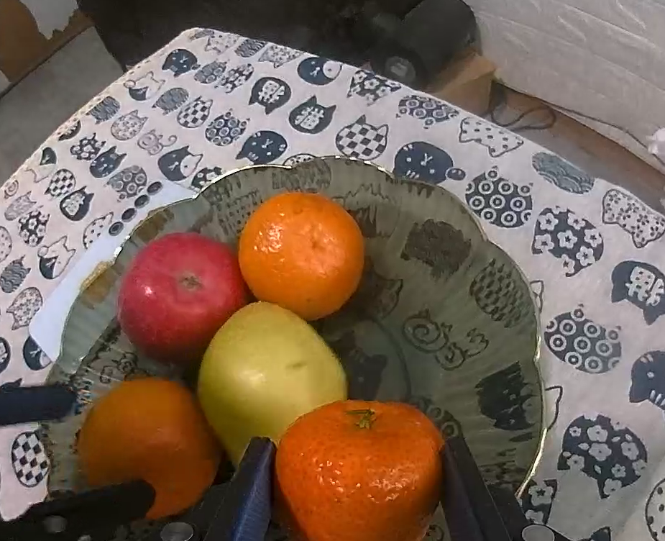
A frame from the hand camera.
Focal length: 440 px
How distant is point [116, 380] from point [535, 498]? Give it in inches. Format: JSON
Answer:
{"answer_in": 9.7}
What's the z-distance of point [523, 480] from the camera? Give it in inches. Format: JSON
Answer:
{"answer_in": 5.1}
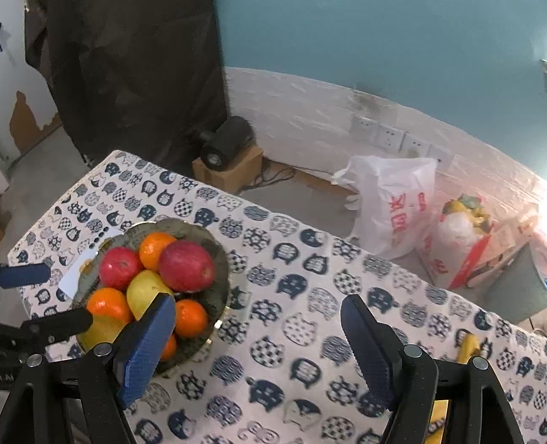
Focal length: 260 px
How distant is point [282, 40] from point [267, 355]? Give it in inches. Format: JSON
Answer:
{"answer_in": 33.1}
What's the z-distance of point [86, 276] from the camera? Give it in inches. Format: JSON
Answer:
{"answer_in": 12.9}
